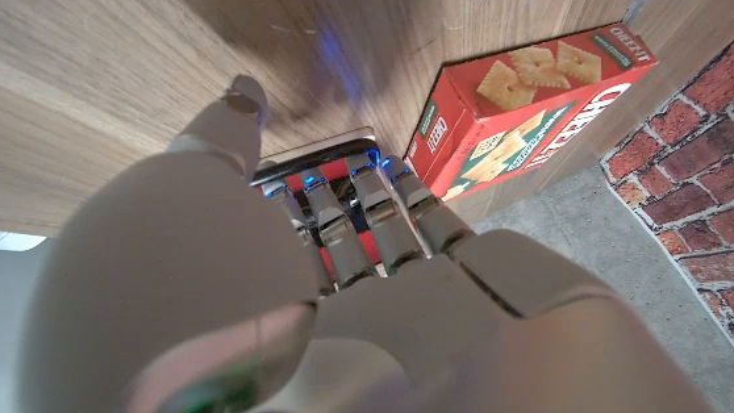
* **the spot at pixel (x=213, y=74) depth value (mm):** 151
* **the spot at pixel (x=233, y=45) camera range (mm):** 143
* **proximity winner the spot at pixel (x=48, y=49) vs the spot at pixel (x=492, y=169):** spot at pixel (x=48, y=49)
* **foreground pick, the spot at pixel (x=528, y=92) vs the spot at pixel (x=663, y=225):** spot at pixel (x=528, y=92)
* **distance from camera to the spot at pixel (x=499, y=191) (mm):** 671
